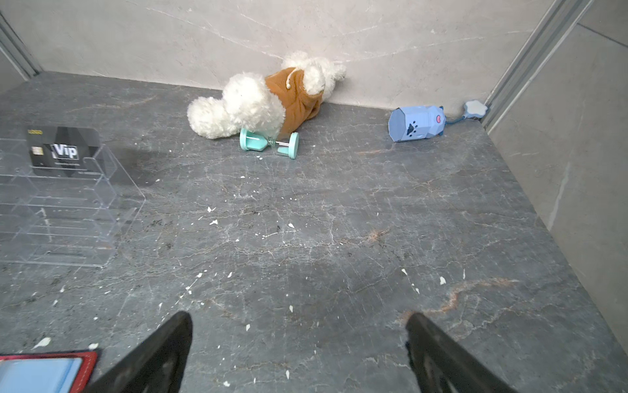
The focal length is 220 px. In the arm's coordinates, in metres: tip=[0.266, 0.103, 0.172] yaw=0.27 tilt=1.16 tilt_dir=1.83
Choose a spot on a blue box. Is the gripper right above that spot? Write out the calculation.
Blue box: pixel (416, 123)
Going straight down, the gripper lands at: (291, 363)
Gap right in the picture ≈ 0.224 m
Gap up in the picture ≈ 0.336 m
Picture right, in the arm's axes = (cos(yaw), sin(yaw)) = (cos(0.27), sin(0.27)) = (0.964, 0.267)
Picture up, in the arm's axes = (-sin(yaw), cos(yaw)) = (-0.267, 0.964)
Move = gap right · picture right + gap up · picture up = 0.224 · (0.964, 0.267) + 0.336 · (-0.267, 0.964) = (0.126, 0.384) m
New position = tip + move = (0.266, 0.103) + (0.126, 0.384) = (0.392, 0.487) m
Length of the move = √(0.126² + 0.384²) = 0.404 m
Lined up (within 0.02 m)? 0.404 ≥ 0.02, so no
